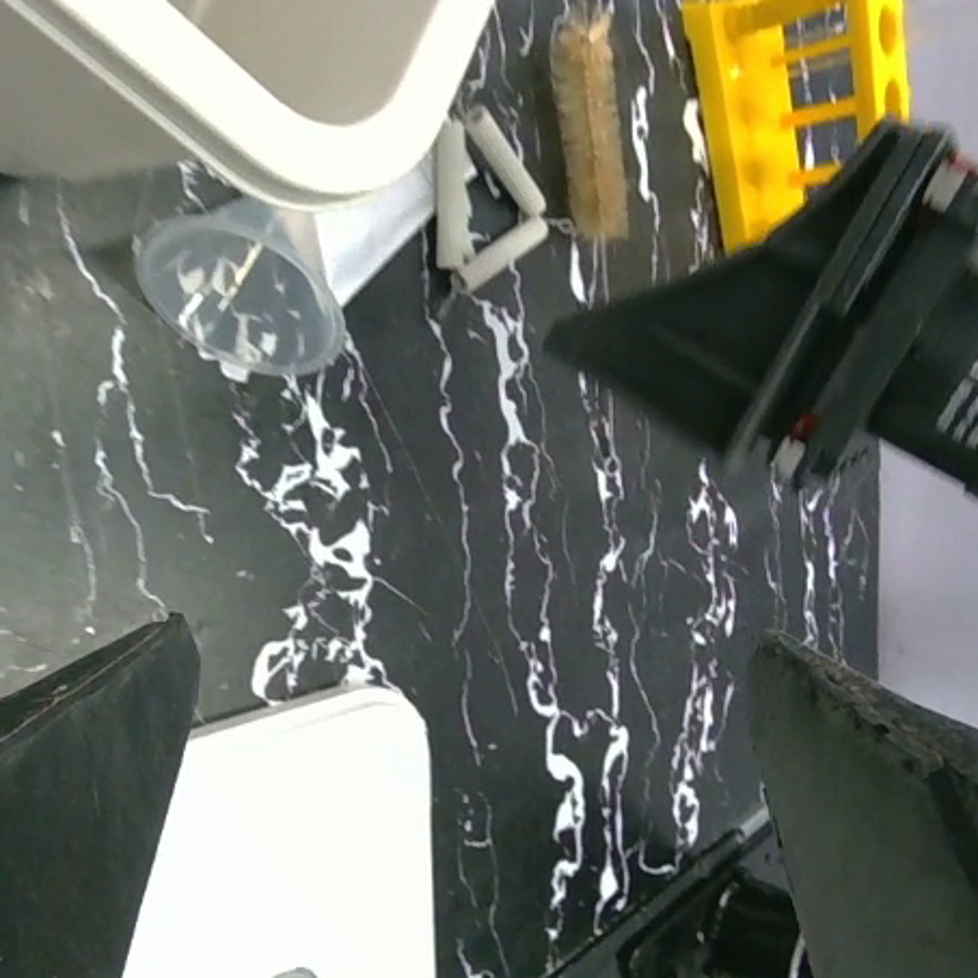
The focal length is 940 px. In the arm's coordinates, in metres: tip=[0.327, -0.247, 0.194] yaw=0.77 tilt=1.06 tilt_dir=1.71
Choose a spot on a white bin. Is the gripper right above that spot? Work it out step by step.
White bin: pixel (14, 70)
Going straight down, the gripper lands at: (32, 546)
Gap right in the picture ≈ -0.031 m
Gap up in the picture ≈ 0.103 m
Picture right, in the arm's axes = (cos(yaw), sin(yaw)) = (cos(0.77), sin(0.77)) = (0.718, 0.696)
Picture up, in the arm's axes = (-sin(yaw), cos(yaw)) = (-0.696, 0.718)
Move = gap right × picture right + gap up × picture up = -0.031 × (0.718, 0.696) + 0.103 × (-0.696, 0.718) = (-0.094, 0.052) m
Goal = tip + move = (0.327, -0.247) + (-0.094, 0.052) = (0.233, -0.195) m
Length of the move = √((-0.094)² + 0.052²) = 0.107 m
Lined up (within 0.02 m)? 0.107 ≥ 0.02, so no
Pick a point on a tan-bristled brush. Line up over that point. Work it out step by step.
Tan-bristled brush: pixel (579, 44)
Going straight down, the gripper lands at: (32, 546)
Gap right in the picture ≈ 0.216 m
Gap up in the picture ≈ 0.196 m
Picture right, in the arm's axes = (cos(yaw), sin(yaw)) = (cos(0.77), sin(0.77)) = (0.718, 0.696)
Picture up, in the arm's axes = (-sin(yaw), cos(yaw)) = (-0.696, 0.718)
Move = gap right × picture right + gap up × picture up = 0.216 × (0.718, 0.696) + 0.196 × (-0.696, 0.718) = (0.019, 0.291) m
Goal = tip + move = (0.327, -0.247) + (0.019, 0.291) = (0.346, 0.044) m
Length of the move = √(0.019² + 0.291²) = 0.292 m
Lined up before moving (within 0.02 m)? 0.292 ≥ 0.02, so no
